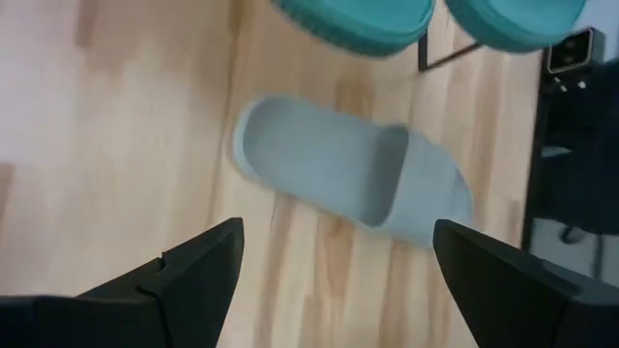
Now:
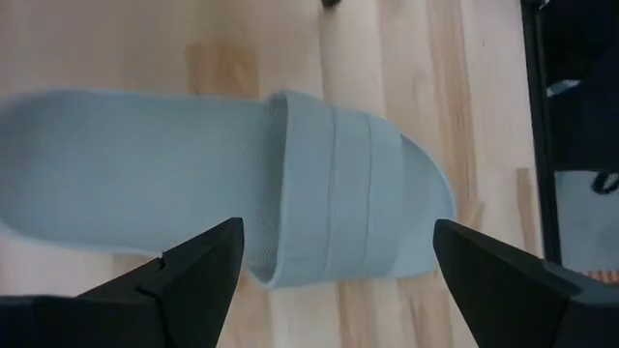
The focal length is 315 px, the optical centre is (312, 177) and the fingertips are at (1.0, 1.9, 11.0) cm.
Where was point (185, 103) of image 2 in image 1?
[335, 117]
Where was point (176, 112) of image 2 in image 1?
[331, 122]
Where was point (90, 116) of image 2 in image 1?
[291, 115]
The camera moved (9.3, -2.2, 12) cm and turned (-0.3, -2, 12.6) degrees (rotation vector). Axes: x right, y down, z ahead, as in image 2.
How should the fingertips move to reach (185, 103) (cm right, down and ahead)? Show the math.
Same point in image 1: (335, 117)
Lens distortion: small
Without the rotation = (335, 117) rotated by (0.3, 2, -12.6) degrees = (332, 110)
Parallax in x = 332 - 185 = 147 px
Pixels from centre = 332 - 312 = 20 px
Depth = (focal length × move right - pixels from centre × move ahead) / parallax = (315 × 9.3 - 20 × 12) / 147 = (2929.5 - 240) / 147 = 2689.5 / 147 = 18.3 cm
Right of the camera = (x - centre x) × depth / focal length = (185 - 312) × 18.3 / 315 = -7.4 cm
Down from the camera = (y - centre y) × depth / focal length = (103 - 177) × 18.3 / 315 = -4.3 cm
Offset = (right, down, depth) - fingertips = (-7.4, -4.3, 18.3) - (1.0, 1.9, 11.0) = (-8.4, -6.2, 7.3) cm
Is that point where the fingertips would close? no
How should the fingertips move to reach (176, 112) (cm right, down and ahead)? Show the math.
Same point in image 1: (331, 122)
Lens distortion: small
Without the rotation = (331, 122) rotated by (0.3, 2, -12.6) degrees = (329, 116)
Parallax in x = 329 - 176 = 153 px
Pixels from centre = 329 - 312 = 17 px
Depth = (focal length × move right - pixels from centre × move ahead) / parallax = (315 × 9.3 - 17 × 12) / 153 = (2929.5 - 204) / 153 = 2725.5 / 153 = 17.8 cm
Right of the camera = (x - centre x) × depth / focal length = (176 - 312) × 17.8 / 315 = -7.7 cm
Down from the camera = (y - centre y) × depth / focal length = (112 - 177) × 17.8 / 315 = -3.7 cm
Offset = (right, down, depth) - fingertips = (-7.7, -3.7, 17.8) - (1.0, 1.9, 11.0) = (-8.7, -5.6, 6.8) cm
Is that point where the fingertips would close? no
